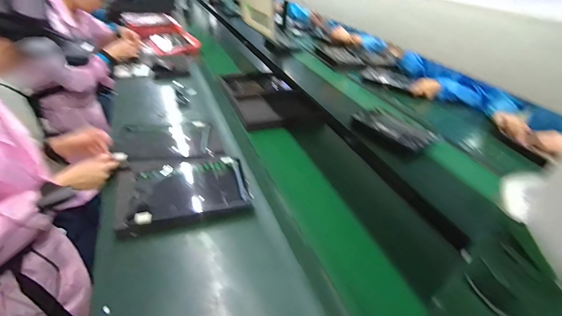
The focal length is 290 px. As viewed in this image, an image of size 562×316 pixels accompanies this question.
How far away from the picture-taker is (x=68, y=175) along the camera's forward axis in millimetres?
676

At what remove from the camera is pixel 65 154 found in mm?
752

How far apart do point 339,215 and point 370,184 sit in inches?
5.56

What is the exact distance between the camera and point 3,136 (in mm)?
591

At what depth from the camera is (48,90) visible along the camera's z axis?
1.234m

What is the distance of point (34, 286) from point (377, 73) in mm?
1561

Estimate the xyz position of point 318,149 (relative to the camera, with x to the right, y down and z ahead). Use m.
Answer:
(0.127, -0.030, 0.982)

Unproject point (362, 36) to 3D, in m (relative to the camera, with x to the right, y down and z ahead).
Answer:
(0.489, -0.730, 1.754)

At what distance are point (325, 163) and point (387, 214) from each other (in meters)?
0.250

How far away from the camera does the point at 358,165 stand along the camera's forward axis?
944mm

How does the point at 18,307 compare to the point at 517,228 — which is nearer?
the point at 517,228

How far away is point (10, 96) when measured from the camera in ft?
3.793

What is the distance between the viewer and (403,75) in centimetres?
147.5

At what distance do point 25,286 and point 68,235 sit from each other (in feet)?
0.434

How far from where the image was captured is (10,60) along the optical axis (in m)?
0.538

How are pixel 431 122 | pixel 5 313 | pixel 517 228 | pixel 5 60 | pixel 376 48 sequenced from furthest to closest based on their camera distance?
pixel 376 48 > pixel 431 122 > pixel 5 313 > pixel 5 60 > pixel 517 228

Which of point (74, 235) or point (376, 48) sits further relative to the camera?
point (376, 48)

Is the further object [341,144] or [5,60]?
[341,144]

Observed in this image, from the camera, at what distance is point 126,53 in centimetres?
136.5

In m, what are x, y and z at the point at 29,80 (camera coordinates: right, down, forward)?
(-0.933, -0.289, 1.080)

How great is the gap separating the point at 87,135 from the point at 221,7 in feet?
5.311

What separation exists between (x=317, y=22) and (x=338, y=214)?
152.6 centimetres

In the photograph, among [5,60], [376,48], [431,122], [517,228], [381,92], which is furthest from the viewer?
[376,48]
